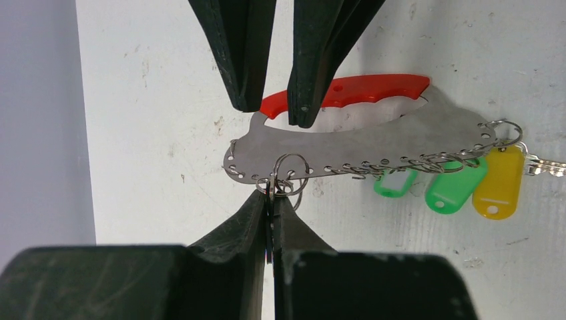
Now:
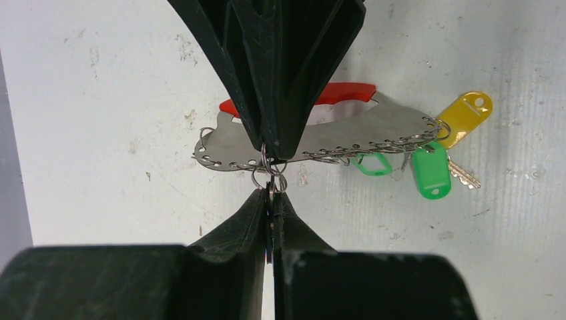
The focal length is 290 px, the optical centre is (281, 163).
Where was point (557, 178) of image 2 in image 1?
out of view
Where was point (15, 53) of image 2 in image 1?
[90, 68]
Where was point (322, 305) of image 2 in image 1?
on the gripper
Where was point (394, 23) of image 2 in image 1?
[415, 25]
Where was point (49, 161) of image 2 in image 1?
[108, 160]
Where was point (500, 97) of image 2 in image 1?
[543, 104]
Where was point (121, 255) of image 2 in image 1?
on the gripper
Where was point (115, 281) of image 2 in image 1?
on the gripper
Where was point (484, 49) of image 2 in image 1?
[521, 48]
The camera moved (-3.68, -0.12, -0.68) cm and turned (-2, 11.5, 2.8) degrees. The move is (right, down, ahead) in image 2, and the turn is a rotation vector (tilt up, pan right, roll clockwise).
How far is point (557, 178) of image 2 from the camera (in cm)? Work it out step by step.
Match in image 1: out of view, so can't triangulate
Estimated depth: about 18.7 cm
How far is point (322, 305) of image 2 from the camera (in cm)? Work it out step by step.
Match in image 1: it moves with the camera, so can't triangulate
Estimated depth: about 2.9 cm
